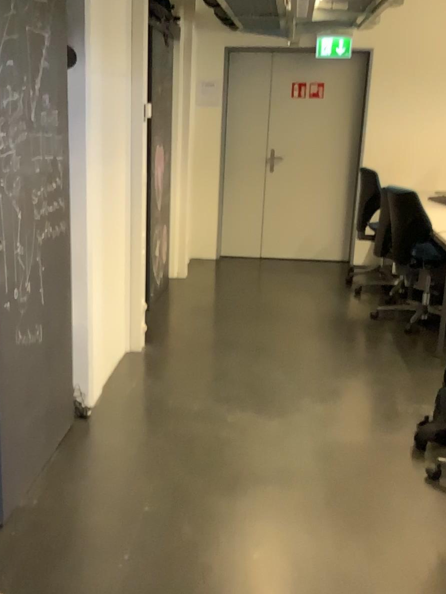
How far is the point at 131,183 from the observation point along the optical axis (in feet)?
16.3

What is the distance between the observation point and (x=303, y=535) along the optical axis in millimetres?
2952

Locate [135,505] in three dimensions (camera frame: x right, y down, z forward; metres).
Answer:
(-0.35, 0.82, 3.10)

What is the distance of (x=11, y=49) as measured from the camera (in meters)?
2.81

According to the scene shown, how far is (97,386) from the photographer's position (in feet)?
14.0

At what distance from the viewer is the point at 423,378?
4815 millimetres

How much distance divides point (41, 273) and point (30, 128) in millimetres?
598

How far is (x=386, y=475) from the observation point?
3.47 m

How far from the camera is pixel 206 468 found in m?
3.46

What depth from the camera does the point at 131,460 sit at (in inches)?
138

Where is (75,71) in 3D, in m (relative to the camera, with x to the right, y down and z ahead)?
(-0.66, -1.01, 3.62)

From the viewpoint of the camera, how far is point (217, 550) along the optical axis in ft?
9.26

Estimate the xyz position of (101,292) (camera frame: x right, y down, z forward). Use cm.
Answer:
(-65, -2, 429)
